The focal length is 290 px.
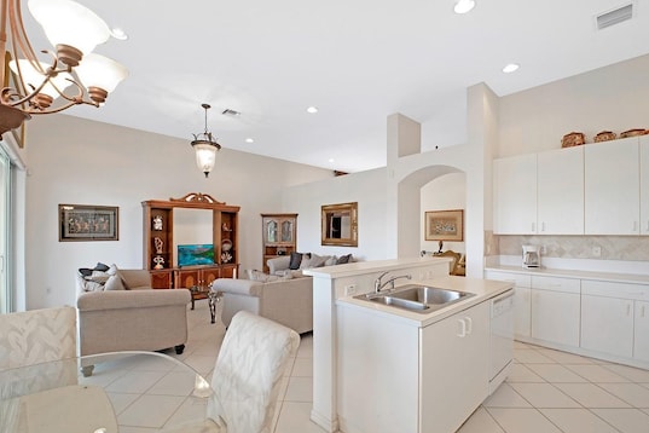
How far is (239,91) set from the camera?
396cm

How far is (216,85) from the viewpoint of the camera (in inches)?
149

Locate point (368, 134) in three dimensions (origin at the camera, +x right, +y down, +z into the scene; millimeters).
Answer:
(820, -1574, 5846)

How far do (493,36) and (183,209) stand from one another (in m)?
5.80

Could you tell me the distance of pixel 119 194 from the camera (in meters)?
5.41

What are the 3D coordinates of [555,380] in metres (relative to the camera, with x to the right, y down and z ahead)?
(2.09, 1.50, 2.73)

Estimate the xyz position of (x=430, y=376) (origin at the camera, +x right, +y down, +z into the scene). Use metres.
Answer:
(0.58, 0.88, 1.62)

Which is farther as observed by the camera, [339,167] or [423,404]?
[339,167]

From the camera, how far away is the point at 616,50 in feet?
10.9

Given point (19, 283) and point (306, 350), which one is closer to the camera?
point (306, 350)

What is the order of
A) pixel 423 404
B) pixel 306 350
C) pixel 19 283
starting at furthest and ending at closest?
1. pixel 19 283
2. pixel 306 350
3. pixel 423 404

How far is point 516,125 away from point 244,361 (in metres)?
4.55

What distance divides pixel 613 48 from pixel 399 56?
7.19 feet

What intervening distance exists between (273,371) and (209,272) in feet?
18.0

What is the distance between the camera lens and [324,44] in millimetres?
3034

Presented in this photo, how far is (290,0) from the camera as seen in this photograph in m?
2.46

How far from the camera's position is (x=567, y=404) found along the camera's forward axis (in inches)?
92.6

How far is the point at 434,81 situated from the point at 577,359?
349 centimetres

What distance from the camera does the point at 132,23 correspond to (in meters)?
2.63

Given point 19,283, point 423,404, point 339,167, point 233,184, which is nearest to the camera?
point 423,404

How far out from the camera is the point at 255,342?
128cm

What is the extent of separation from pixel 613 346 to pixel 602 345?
8cm

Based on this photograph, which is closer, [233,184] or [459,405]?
[459,405]
